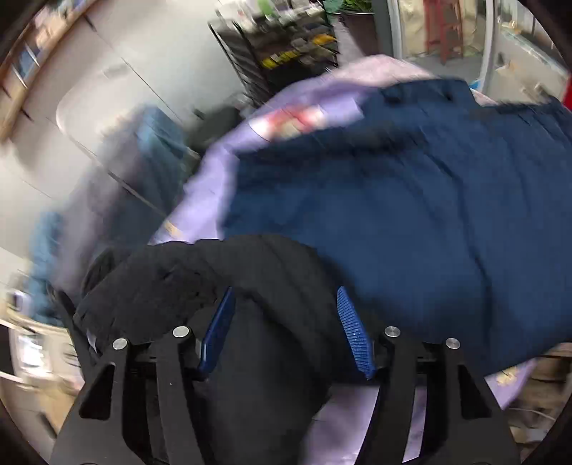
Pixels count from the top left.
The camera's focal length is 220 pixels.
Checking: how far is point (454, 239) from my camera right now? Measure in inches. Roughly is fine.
5 inches
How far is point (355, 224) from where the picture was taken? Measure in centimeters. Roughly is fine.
17 centimeters
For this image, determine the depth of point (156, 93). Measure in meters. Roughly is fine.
0.91 meters
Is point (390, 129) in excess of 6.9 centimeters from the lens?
Yes
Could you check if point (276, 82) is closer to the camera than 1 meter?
Yes
